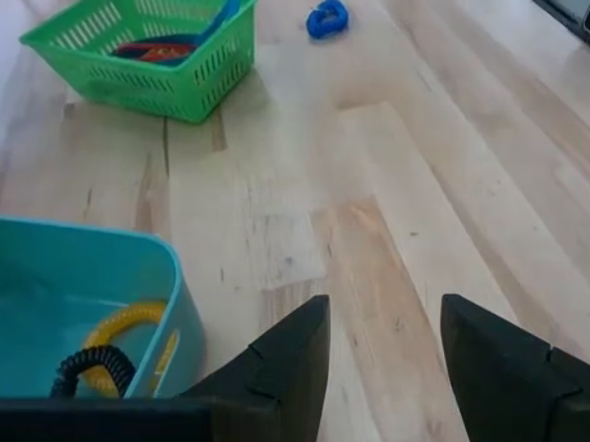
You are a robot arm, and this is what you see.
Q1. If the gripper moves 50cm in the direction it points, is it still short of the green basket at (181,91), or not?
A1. No

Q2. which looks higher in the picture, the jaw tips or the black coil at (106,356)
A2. The jaw tips

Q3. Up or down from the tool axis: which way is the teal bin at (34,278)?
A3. down

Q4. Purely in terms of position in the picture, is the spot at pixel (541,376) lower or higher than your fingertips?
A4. Lower

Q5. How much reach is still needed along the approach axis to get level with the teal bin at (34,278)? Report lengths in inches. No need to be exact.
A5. 4

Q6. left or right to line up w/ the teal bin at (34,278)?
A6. left

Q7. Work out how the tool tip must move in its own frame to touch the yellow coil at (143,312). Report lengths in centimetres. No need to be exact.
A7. left: 12 / down: 6 / forward: 10

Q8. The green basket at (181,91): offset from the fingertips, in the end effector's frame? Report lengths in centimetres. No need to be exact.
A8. left: 13 / up: 5 / forward: 21

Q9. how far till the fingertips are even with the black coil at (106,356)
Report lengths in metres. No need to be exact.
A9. 0.06

